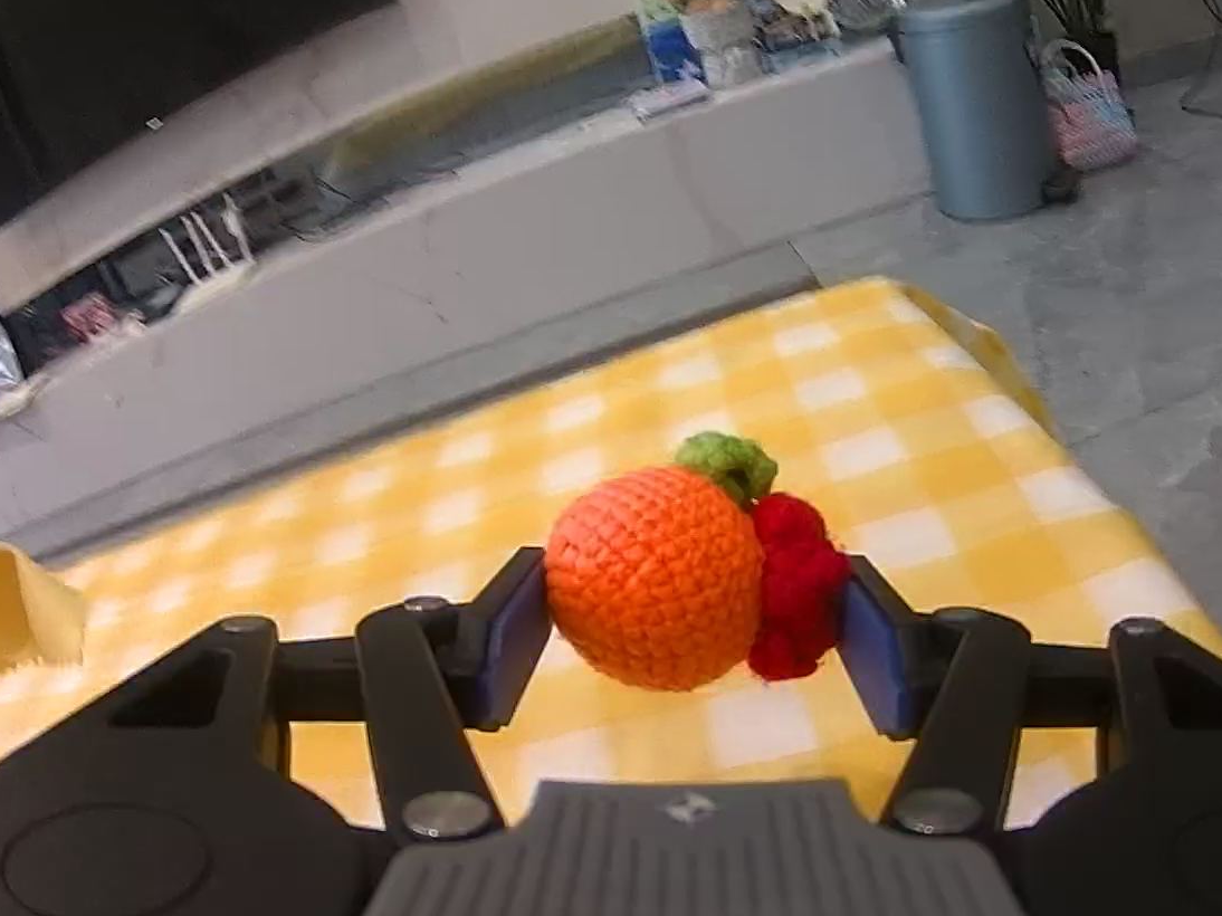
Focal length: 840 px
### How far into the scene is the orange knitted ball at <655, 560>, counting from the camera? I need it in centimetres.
approx. 10.9 centimetres

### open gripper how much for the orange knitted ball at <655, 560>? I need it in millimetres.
approx. 30 millimetres

